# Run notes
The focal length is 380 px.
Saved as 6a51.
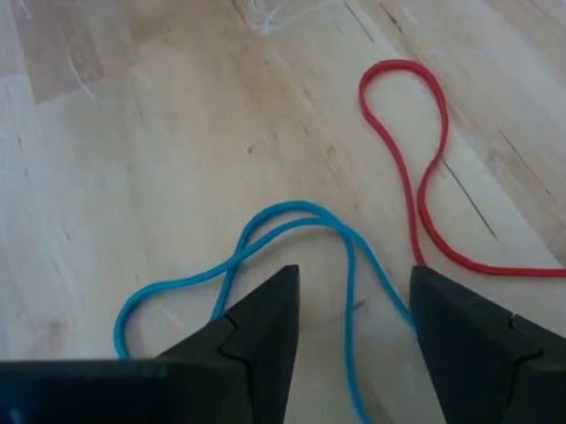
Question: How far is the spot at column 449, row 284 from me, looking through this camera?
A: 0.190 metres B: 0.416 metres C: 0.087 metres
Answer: C

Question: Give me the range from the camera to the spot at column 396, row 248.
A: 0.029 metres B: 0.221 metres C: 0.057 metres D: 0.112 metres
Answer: D

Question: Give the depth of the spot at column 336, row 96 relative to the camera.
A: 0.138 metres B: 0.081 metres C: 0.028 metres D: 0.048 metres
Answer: A

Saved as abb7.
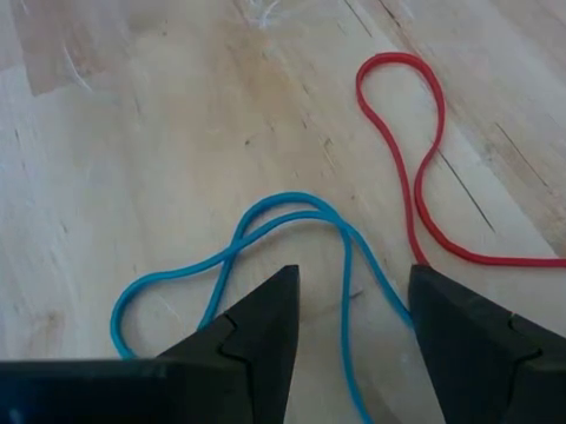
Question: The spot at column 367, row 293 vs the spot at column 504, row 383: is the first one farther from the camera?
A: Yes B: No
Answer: A

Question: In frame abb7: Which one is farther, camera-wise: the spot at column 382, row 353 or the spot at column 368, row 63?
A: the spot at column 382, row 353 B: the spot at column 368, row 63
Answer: B

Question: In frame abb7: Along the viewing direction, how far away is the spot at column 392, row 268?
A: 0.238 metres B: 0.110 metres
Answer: B

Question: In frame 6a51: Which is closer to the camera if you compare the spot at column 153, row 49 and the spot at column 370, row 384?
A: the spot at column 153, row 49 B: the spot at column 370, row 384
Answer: B

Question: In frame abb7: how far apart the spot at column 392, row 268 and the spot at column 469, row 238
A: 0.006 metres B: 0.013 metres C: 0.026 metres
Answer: C

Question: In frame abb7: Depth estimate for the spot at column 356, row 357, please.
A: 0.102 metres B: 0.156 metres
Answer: A

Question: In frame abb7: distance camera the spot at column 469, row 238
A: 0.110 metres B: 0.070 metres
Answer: A

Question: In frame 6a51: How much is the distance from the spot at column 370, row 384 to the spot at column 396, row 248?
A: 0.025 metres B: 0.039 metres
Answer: B

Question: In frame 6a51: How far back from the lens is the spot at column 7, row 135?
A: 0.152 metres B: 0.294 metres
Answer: A

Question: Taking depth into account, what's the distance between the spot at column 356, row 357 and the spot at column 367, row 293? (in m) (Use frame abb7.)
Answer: 0.018 metres

